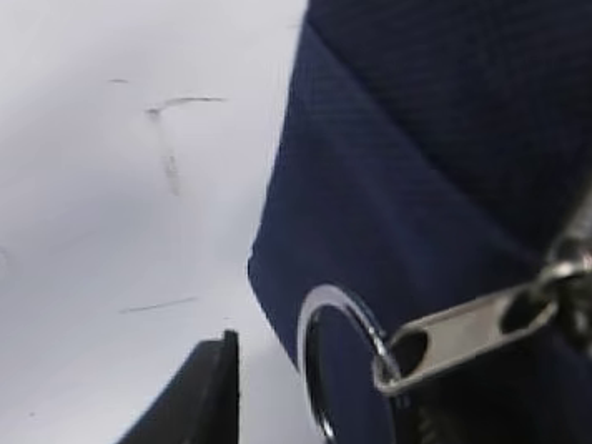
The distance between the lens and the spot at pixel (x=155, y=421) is 93mm.
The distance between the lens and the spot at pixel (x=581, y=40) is 68mm.
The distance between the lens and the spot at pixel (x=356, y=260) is 115mm.
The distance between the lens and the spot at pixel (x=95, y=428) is 170mm.
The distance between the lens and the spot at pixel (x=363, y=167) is 103mm.
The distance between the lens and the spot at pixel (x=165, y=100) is 217mm.
